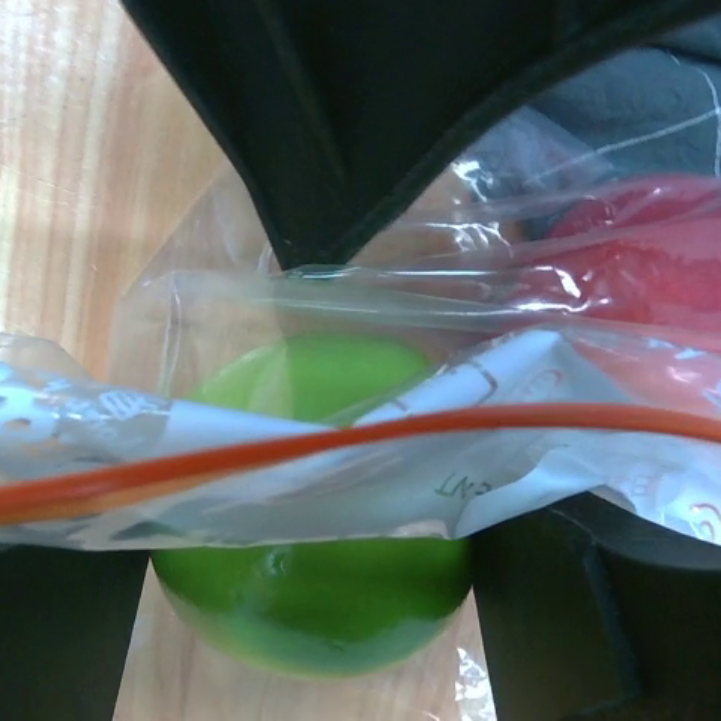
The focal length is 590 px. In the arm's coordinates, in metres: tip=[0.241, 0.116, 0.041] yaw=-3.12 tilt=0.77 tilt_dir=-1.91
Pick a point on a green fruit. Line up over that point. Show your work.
Green fruit: at (338, 607)
Where the gripper would land: (311, 433)
Offset right in the picture ≈ -0.009 m (measured in the arm's xy plane; from this camera angle, the point appears right of the landing spot)
Offset up in the picture ≈ -0.018 m
Picture right, in the arm's axes = (cos(yaw), sin(yaw)) = (cos(-3.12), sin(-3.12)) = (-1.000, -0.022)
Picture up, in the arm's axes = (-sin(yaw), cos(yaw)) = (0.022, -1.000)
Move = offset right × picture right + offset up × picture up = -0.009 × (-1.000, -0.022) + (-0.018) × (0.022, -1.000) = (0.009, 0.018) m
Target = tip + move = (0.241, 0.116) + (0.009, 0.018) = (0.250, 0.134) m
Distance to move = √(0.009² + 0.018²) = 0.02012 m
Lined up before moving (within 0.02 m)? 0.02012 ≥ 0.02, so no
